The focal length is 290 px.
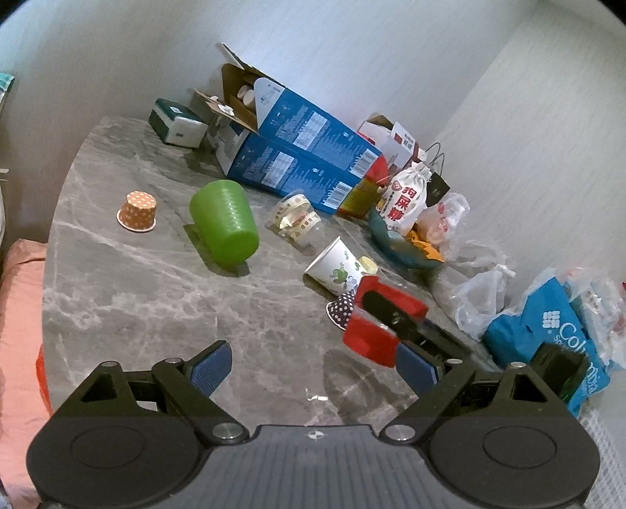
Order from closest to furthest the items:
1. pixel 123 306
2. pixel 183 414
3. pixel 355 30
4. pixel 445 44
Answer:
1. pixel 183 414
2. pixel 123 306
3. pixel 355 30
4. pixel 445 44

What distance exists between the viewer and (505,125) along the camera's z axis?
0.862 meters

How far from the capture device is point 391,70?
758 millimetres

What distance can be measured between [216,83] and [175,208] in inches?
17.36

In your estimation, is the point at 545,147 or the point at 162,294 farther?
the point at 545,147

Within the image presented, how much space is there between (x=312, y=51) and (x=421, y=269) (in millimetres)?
663

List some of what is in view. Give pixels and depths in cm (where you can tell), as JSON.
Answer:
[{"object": "clear taped cup", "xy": [295, 213]}, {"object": "green cup", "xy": [225, 225], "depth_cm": 30.0}, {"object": "white printed paper cup", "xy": [337, 266], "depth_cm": 38.4}]

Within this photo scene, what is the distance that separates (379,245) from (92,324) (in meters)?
0.649

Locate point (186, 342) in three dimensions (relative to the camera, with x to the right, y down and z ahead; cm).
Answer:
(-10.4, 5.4, 22.2)

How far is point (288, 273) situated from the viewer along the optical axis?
0.396 metres

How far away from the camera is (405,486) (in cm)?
4.1

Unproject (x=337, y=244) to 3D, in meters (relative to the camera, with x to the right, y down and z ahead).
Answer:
(0.034, -0.043, 0.388)

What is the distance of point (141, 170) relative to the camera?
14.56 inches

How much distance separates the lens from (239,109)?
542mm

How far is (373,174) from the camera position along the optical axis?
0.746m

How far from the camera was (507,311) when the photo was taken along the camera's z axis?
2.224 feet

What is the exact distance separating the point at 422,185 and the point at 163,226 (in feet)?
1.966

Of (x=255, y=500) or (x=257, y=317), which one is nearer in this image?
(x=255, y=500)
